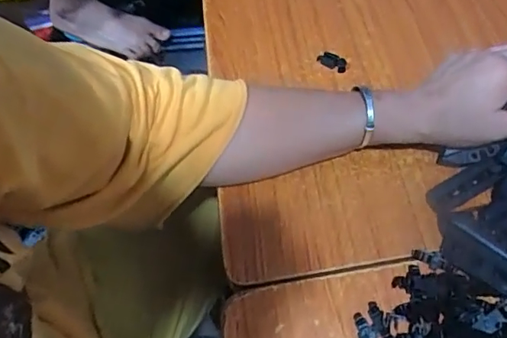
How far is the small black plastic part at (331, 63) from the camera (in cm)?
48.1
